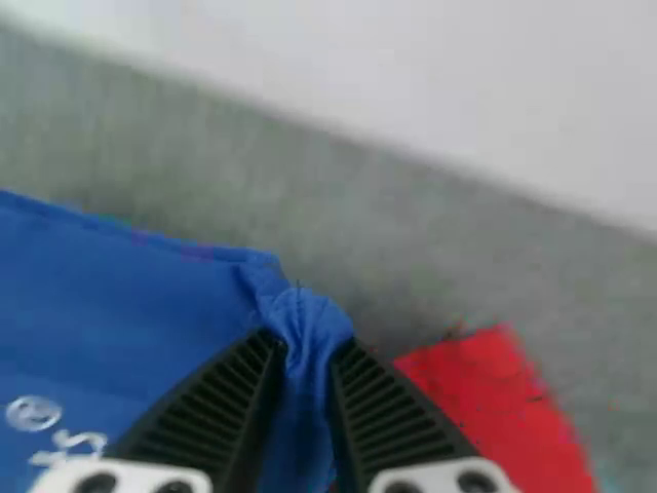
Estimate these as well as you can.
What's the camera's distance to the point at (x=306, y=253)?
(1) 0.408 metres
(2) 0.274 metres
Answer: (1)
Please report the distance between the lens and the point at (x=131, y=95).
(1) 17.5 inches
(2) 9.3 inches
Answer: (1)
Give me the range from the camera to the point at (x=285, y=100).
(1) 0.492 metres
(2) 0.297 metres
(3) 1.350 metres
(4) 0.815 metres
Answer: (1)
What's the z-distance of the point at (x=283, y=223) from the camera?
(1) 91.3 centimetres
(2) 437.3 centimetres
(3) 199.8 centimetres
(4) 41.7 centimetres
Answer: (4)
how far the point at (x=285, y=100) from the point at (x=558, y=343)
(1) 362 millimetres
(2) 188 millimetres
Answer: (1)
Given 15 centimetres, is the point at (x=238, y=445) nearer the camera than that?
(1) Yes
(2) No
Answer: (1)
